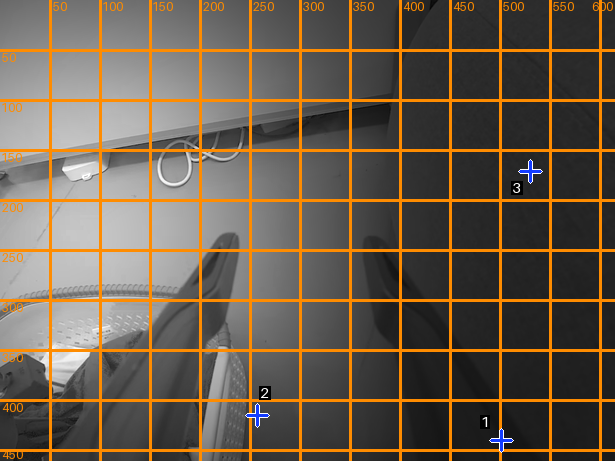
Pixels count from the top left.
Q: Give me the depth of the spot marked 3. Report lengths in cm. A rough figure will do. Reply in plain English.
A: Approximately 13 cm.
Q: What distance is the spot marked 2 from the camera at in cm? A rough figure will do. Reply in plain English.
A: Maybe 37 cm.
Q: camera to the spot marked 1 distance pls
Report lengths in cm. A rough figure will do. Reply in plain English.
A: Approximately 5 cm.
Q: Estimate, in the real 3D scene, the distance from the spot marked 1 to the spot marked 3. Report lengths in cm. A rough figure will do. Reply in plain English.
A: roughly 12 cm
